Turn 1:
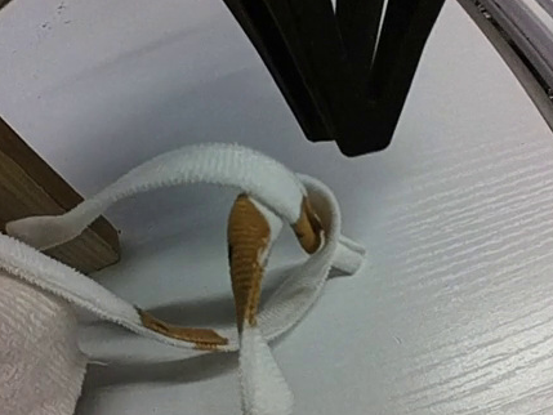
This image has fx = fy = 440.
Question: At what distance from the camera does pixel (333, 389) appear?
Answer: About 13.7 cm

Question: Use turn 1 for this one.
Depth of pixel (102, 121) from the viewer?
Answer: About 23.6 cm

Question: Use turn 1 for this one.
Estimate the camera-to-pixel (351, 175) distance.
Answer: About 17.7 cm

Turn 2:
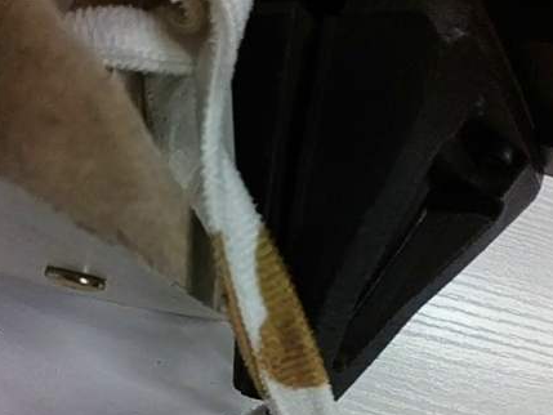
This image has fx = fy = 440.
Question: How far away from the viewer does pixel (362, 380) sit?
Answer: About 16.2 cm

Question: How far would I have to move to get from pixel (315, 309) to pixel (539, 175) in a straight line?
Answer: About 6.2 cm

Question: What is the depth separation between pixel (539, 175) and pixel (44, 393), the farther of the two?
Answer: About 6.9 cm

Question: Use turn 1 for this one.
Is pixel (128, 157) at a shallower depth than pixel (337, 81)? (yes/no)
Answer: No

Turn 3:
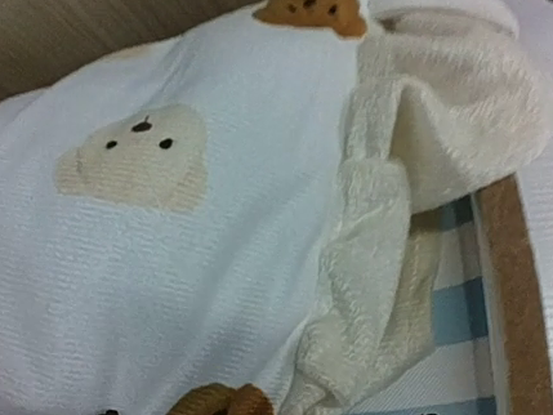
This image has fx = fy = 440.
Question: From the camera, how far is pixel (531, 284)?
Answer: About 10.7 cm

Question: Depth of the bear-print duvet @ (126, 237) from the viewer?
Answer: About 10.4 cm

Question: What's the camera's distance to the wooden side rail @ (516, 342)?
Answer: About 10.4 cm

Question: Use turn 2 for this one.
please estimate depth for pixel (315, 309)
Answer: About 7.0 cm

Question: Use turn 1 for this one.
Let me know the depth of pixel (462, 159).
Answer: About 16.9 cm

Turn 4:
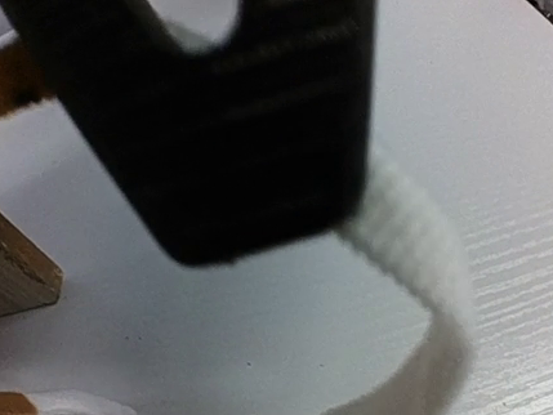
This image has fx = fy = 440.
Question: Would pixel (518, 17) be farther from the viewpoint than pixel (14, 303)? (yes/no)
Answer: Yes

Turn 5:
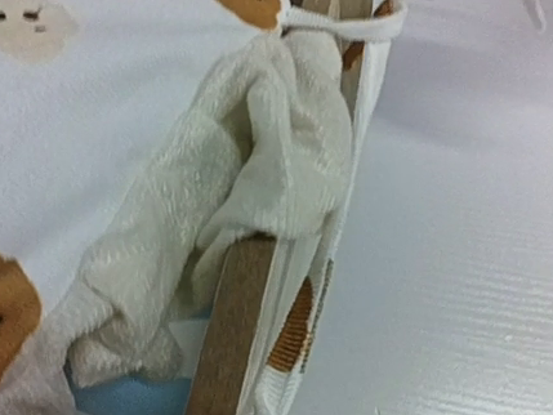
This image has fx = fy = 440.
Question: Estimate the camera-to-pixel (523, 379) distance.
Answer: About 19.7 cm

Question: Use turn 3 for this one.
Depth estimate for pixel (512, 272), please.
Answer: About 11.1 cm

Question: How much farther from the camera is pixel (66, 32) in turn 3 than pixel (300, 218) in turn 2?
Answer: 13.4 cm

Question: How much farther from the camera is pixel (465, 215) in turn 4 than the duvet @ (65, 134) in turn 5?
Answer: 4.5 cm

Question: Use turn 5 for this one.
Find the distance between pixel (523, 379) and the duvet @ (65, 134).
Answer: About 23.6 cm

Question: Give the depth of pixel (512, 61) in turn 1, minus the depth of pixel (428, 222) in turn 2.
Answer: 9.5 cm

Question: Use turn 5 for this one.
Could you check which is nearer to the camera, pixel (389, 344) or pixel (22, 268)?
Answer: Pixel (22, 268)

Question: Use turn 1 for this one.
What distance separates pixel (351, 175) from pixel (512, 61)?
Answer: About 10.7 cm

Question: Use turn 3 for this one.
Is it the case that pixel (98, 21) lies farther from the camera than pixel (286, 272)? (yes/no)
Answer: Yes

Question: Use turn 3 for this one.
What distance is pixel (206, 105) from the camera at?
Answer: About 12.0 cm

